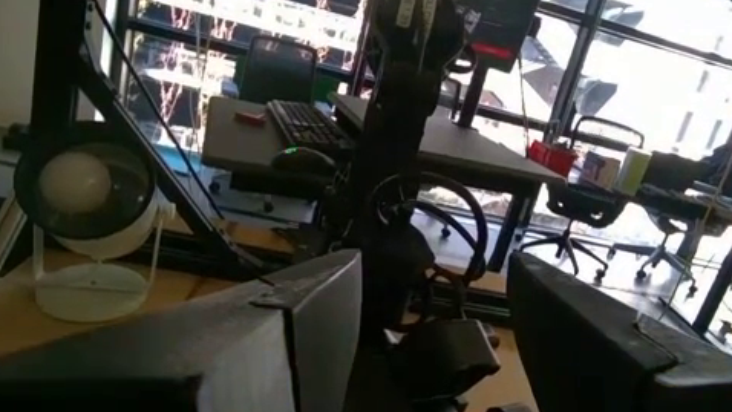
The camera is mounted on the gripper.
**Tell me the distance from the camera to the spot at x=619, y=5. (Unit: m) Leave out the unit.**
3.16

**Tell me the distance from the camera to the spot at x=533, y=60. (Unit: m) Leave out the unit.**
3.32

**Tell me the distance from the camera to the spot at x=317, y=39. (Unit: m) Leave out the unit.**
3.22

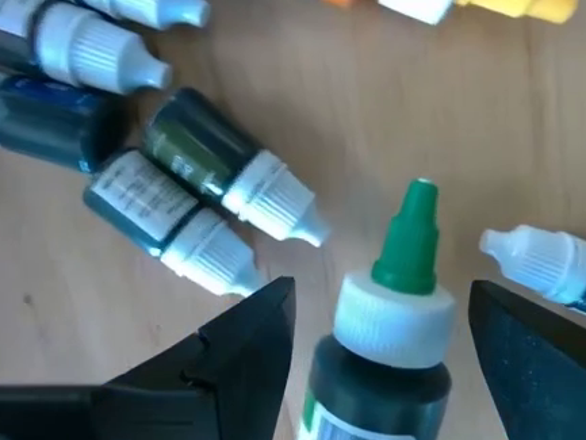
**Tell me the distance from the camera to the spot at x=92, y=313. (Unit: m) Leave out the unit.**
0.13

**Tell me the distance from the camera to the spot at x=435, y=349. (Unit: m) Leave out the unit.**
0.09

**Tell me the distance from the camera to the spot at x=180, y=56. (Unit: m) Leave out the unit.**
0.11

